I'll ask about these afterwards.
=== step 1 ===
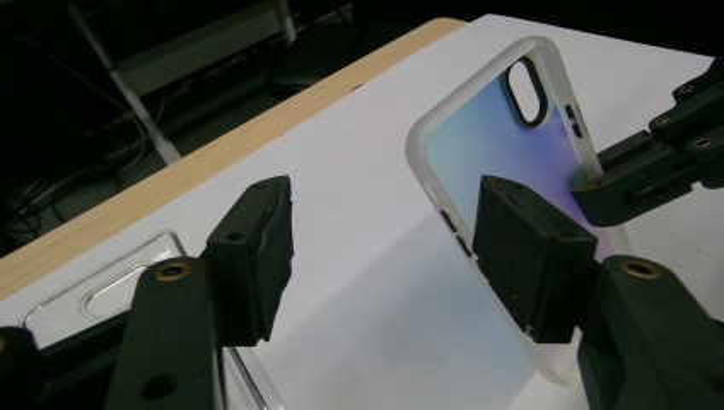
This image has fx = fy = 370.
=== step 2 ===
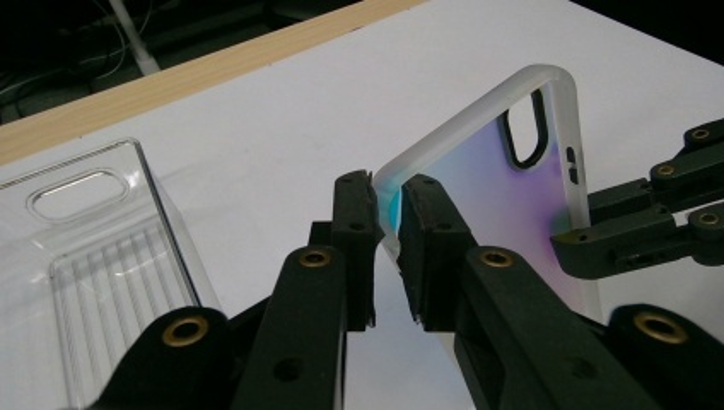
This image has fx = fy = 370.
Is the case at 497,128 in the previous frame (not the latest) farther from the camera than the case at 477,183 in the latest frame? Yes.
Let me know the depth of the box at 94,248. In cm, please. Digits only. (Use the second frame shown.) 27.1
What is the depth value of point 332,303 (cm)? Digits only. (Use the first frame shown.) 27.8
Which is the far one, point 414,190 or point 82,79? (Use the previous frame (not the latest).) point 82,79
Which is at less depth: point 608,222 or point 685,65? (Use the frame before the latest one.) point 608,222
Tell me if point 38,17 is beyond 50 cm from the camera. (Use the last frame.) Yes.
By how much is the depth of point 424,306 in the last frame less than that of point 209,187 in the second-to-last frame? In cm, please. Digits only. 30.8
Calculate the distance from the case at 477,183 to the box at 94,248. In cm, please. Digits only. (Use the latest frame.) 28.2
